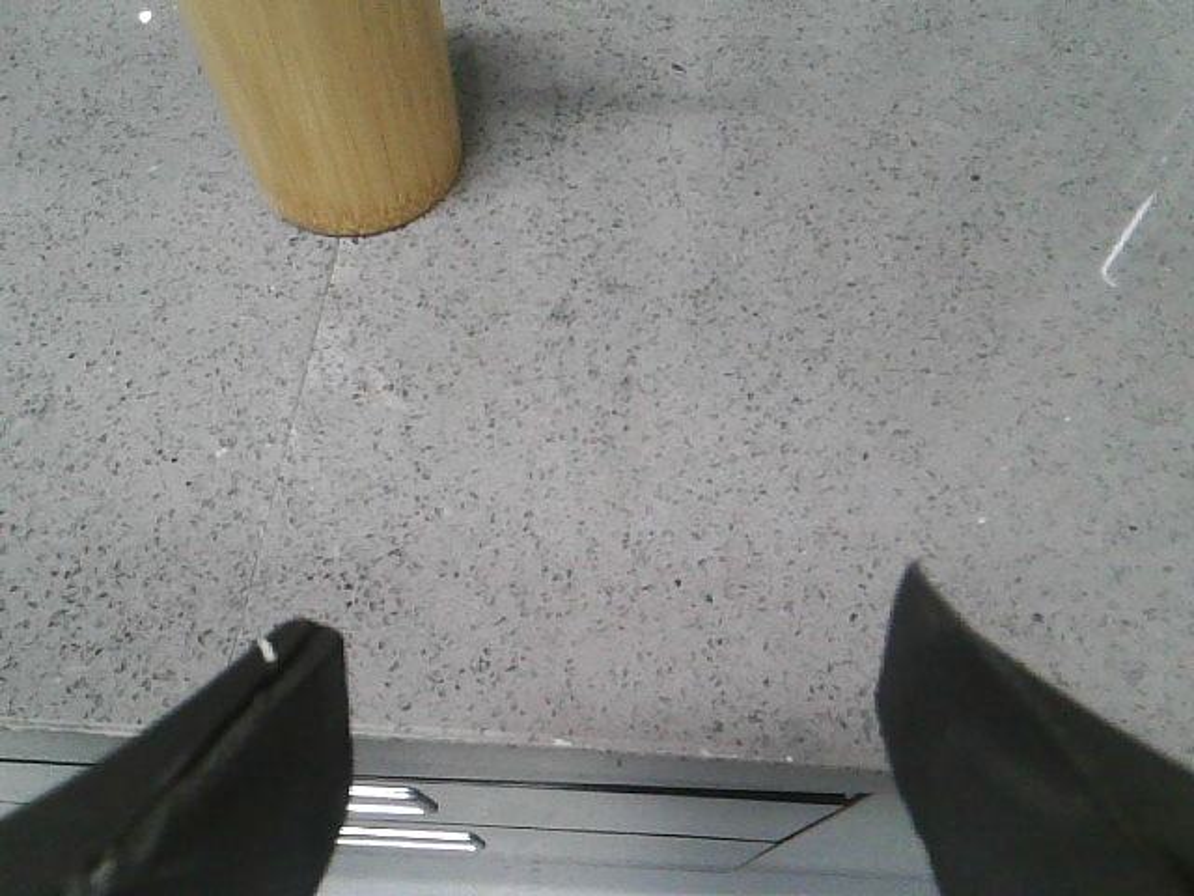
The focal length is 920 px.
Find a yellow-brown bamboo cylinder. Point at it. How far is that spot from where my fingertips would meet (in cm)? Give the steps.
Where the fingertips would meet: at (614, 678), depth ≈ 11.7 cm
Yellow-brown bamboo cylinder: at (333, 88), depth ≈ 28.3 cm
Ahead = object depth - fingertip depth = 28.3 - 11.7 = 16.6 cm
Right of the fingertips ≈ -8.2 cm
Down from the fingertips ≈ -13.5 cm
Distance = √(ahead² + right² + down²) = √(16.6² + (-8.2)² + (-13.5)²) = 22.9 cm
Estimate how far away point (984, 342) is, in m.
0.314
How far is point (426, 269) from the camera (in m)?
0.332
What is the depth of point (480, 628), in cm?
26.8
